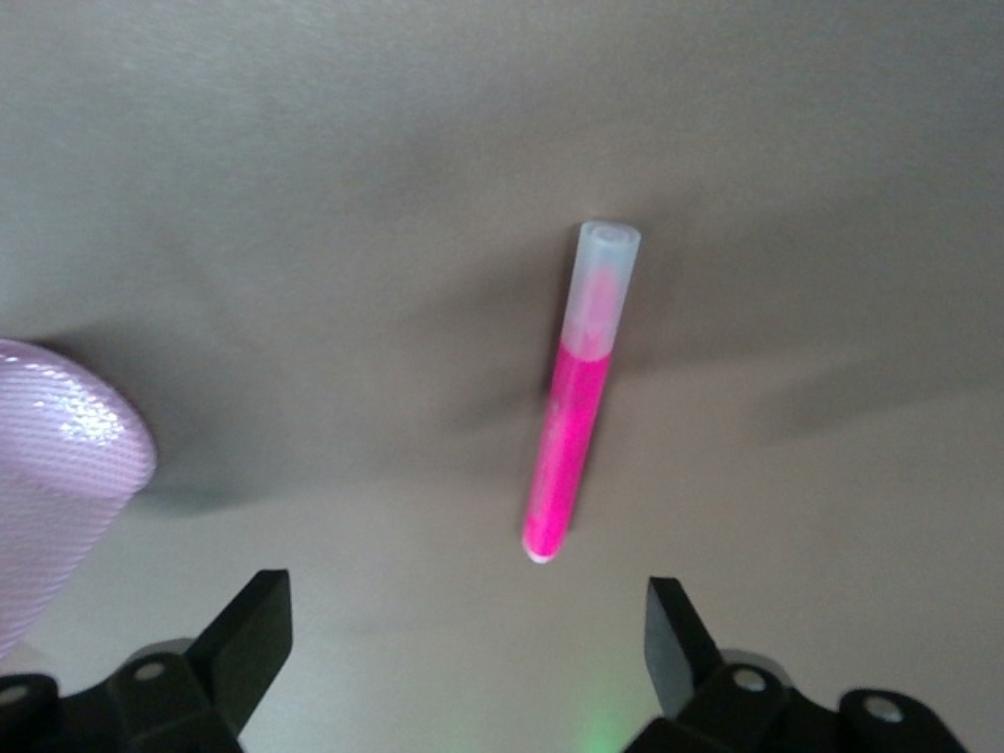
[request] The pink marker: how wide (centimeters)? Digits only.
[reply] 1.6
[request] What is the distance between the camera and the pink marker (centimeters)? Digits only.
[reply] 19.4
